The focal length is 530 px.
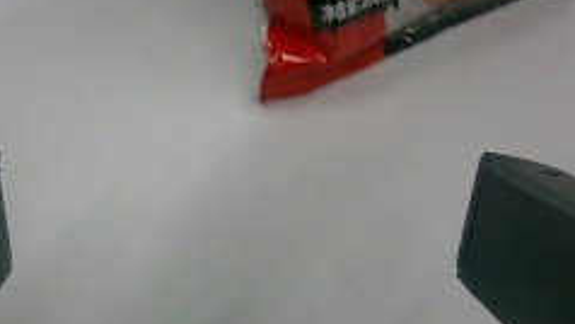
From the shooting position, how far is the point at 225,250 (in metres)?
0.14

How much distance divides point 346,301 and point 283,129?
0.07 metres

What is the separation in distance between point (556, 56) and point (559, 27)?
0.064ft

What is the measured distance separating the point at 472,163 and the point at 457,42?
2.46 inches

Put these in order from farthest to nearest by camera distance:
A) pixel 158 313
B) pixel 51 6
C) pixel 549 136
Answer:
pixel 51 6 > pixel 549 136 > pixel 158 313

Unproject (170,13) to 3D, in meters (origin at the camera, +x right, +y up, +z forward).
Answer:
(-0.050, 0.063, 0.222)

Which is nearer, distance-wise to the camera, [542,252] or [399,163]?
[542,252]

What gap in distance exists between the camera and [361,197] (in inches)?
6.33

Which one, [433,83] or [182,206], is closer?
[182,206]

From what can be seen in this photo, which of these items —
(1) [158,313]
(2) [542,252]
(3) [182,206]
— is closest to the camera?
(2) [542,252]

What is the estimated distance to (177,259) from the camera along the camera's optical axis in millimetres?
141

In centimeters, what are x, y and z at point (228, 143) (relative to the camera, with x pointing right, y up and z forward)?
(-2.0, 0.6, 17.3)

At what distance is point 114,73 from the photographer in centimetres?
19.4

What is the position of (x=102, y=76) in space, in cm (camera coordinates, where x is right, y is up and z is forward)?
(-7.0, 3.3, 19.3)

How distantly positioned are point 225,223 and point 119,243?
0.102 feet

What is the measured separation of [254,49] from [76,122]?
0.07 meters

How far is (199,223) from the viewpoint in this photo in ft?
0.49

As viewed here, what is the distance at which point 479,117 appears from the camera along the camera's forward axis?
0.612ft

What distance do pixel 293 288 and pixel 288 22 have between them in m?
0.09

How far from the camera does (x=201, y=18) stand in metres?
0.22

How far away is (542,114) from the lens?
0.19 metres

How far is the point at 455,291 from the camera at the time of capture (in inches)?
5.57

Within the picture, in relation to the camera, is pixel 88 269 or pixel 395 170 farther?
pixel 395 170
